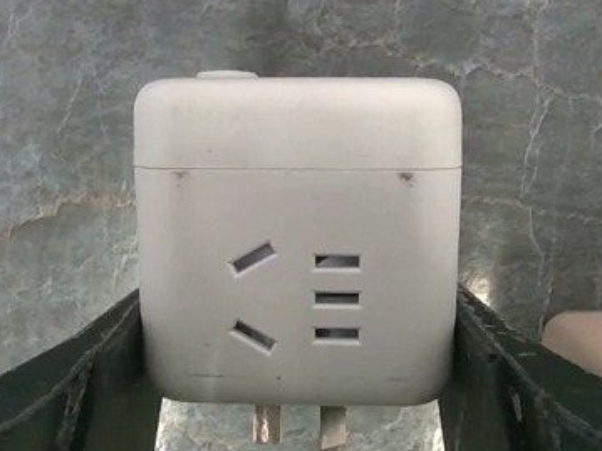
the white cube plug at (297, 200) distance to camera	10 cm
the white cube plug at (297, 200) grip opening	5 cm
